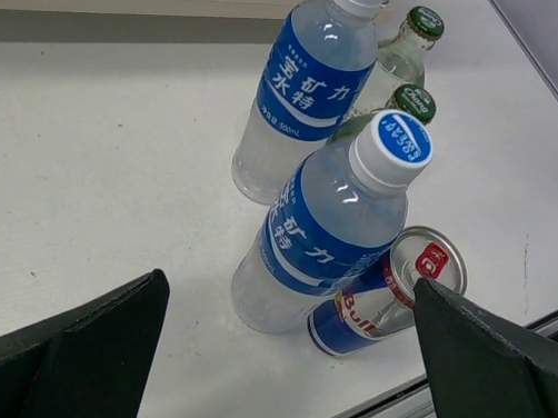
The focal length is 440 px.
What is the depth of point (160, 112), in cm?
38.6
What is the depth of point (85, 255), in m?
0.311
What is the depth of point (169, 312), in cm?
31.4
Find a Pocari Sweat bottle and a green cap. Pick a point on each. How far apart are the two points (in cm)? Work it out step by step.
Pocari Sweat bottle: pixel (324, 52), depth ≈ 24.8 cm
Green cap: pixel (422, 19), depth ≈ 29.0 cm
Offset across the image ≈ 7.9 cm
Depth offset = 29.0 - 24.8 = 4.2 cm
Total distance = √(offset across the image² + depth offset²) = √(7.9² + 4.2²) = 8.9 cm
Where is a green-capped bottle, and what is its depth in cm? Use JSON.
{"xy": [398, 65], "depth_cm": 31.0}
